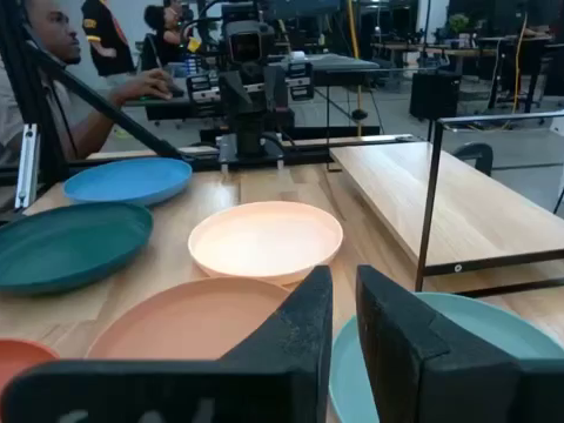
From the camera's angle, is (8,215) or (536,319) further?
(8,215)

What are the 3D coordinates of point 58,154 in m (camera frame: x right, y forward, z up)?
(-0.400, 0.715, 0.102)

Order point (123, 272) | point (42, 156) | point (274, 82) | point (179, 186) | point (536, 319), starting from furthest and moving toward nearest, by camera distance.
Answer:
point (42, 156)
point (179, 186)
point (274, 82)
point (123, 272)
point (536, 319)

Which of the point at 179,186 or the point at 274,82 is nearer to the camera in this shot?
the point at 274,82

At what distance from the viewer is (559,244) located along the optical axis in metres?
0.361

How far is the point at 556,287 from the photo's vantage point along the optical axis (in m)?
0.369

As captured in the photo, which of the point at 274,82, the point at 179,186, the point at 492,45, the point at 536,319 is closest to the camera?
the point at 536,319

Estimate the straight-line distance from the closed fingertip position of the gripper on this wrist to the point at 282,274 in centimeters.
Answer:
30.0

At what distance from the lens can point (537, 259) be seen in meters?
0.354

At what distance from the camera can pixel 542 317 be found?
0.333 m

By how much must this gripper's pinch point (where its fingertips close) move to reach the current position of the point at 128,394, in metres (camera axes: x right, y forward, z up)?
(-0.033, -0.071, 0.002)

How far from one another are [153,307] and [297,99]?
369mm

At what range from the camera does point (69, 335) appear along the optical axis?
35.4 centimetres

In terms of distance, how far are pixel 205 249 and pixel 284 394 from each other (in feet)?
1.492

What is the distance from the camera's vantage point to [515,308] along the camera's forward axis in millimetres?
346

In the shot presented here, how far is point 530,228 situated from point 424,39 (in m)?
4.115

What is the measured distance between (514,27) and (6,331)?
14.206ft

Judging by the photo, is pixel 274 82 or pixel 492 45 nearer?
pixel 274 82

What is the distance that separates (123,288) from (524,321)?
0.387 m

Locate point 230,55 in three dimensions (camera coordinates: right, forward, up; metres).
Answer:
(-0.072, 0.550, 0.222)

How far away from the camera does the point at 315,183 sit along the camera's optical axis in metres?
0.663

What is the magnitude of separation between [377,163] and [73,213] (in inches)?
17.60

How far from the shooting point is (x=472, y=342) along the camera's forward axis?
0.201ft

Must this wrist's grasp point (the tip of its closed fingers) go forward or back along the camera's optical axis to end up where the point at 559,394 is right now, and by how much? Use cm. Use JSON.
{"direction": "back", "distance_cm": 7.4}

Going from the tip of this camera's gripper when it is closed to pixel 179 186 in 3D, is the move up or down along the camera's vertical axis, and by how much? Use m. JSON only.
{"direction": "up", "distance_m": 0.059}

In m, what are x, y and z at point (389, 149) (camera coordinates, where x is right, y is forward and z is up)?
(0.194, 0.673, 0.111)

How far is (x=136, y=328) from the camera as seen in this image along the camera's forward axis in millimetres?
351
